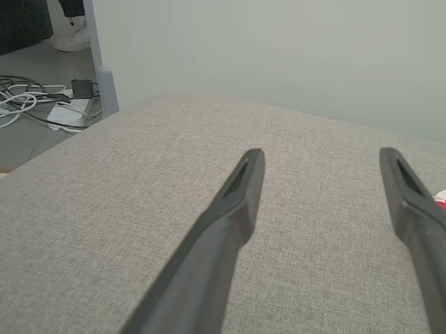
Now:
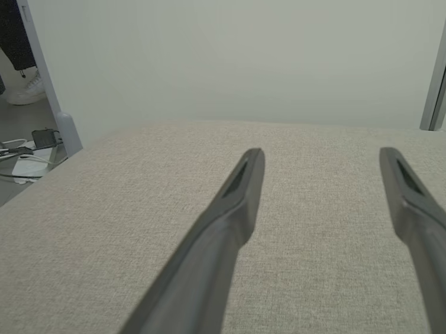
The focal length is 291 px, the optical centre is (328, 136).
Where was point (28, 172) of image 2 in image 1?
[63, 120]
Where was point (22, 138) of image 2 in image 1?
[61, 84]
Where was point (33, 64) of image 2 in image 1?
[82, 13]
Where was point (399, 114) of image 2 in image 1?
out of view
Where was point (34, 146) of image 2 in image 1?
[72, 95]
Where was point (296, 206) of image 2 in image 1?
[346, 225]
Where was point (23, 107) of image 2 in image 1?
[68, 54]
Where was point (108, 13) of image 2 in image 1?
out of view
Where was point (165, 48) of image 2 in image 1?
[215, 18]
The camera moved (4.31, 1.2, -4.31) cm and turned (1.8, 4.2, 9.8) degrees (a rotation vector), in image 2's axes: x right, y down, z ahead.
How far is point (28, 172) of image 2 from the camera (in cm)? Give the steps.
Same point in image 1: (63, 120)
Lens distortion: too large to triangulate
Estimated depth ≈ 90.4 cm
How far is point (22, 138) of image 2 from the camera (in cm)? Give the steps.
Same point in image 1: (61, 84)
Lens distortion: too large to triangulate
Estimated depth ≈ 111.3 cm
